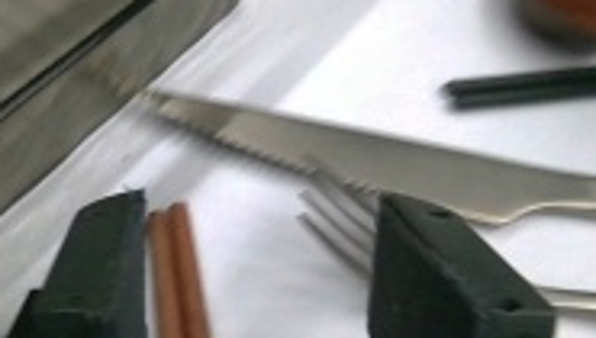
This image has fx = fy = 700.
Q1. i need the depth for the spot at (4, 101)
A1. Its depth is about 12.9 centimetres.

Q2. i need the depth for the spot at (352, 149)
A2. Its depth is about 18.0 centimetres.

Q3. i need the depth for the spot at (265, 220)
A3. Its depth is about 16.6 centimetres.

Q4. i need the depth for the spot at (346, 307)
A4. Its depth is about 15.7 centimetres.

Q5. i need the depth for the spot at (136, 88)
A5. Its depth is about 17.7 centimetres.

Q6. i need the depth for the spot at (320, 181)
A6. Its depth is about 17.3 centimetres.

